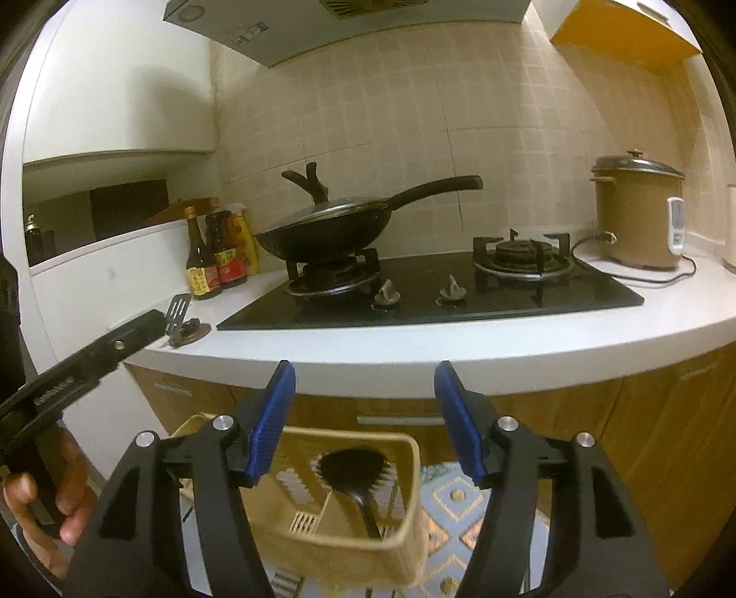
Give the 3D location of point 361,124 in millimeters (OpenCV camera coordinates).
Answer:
(-13, -529, 744)

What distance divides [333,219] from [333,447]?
15.18 inches

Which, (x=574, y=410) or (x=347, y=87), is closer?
(x=574, y=410)

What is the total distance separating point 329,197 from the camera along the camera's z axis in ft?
2.794

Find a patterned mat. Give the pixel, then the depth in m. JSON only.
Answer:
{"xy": [456, 511], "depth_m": 0.204}

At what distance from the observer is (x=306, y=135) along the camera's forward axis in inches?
31.15

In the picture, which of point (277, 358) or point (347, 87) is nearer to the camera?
point (277, 358)

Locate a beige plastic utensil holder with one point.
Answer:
[404, 506]

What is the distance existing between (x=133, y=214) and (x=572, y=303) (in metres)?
1.356

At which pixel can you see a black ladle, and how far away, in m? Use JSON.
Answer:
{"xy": [352, 474], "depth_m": 0.158}

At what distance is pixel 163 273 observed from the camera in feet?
2.199

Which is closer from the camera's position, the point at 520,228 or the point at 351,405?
the point at 351,405

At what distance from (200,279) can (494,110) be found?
985mm

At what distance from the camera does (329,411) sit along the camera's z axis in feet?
1.178

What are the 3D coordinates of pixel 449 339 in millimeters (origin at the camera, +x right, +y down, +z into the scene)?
(97, 46, 317)

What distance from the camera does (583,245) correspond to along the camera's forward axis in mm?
608

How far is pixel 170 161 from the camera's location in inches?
29.89

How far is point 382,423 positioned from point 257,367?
179 millimetres

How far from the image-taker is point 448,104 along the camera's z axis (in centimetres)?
65.8

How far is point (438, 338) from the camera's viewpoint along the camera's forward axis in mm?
324
